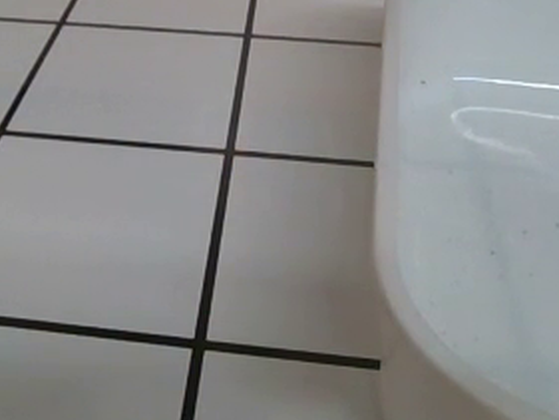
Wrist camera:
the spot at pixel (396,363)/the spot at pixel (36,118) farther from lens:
spot at pixel (36,118)
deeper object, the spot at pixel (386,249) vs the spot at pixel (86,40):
spot at pixel (86,40)
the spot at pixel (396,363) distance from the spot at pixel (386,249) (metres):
0.028
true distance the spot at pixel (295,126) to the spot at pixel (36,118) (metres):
0.113
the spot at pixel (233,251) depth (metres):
0.283
